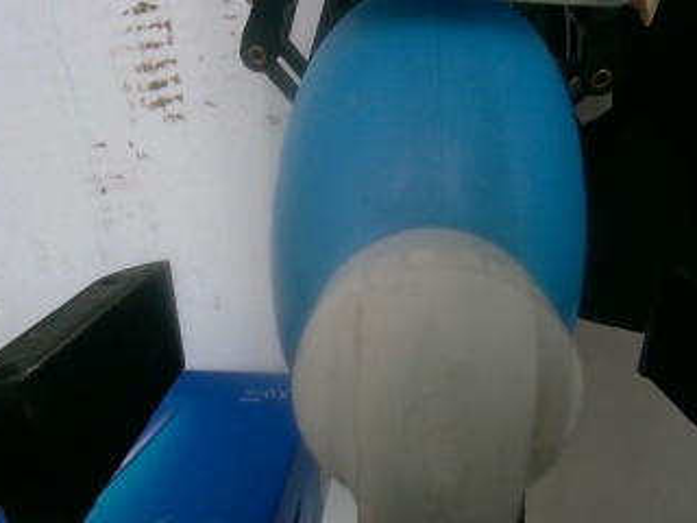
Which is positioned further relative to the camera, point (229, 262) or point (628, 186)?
point (628, 186)

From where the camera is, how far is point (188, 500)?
25.7 cm

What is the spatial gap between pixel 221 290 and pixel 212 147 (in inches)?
4.12

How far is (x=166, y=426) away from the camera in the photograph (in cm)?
31.5

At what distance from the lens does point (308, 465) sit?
31.7 centimetres

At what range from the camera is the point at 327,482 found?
0.386 m

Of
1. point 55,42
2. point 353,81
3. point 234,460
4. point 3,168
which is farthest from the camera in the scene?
point 3,168

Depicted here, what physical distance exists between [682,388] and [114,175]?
0.347m

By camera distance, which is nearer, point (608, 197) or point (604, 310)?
point (608, 197)

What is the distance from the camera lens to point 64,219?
353 millimetres

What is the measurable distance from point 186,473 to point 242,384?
0.293 feet

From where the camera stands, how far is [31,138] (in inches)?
13.24

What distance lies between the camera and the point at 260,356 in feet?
1.210

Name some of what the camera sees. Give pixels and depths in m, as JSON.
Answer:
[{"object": "white cap", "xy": [434, 382], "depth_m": 0.044}]

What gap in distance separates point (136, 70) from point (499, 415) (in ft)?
1.109

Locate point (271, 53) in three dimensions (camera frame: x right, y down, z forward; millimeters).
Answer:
(-19, -50, 114)

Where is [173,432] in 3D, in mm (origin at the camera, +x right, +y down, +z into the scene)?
(-114, 111, 309)

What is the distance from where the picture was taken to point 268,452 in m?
0.290
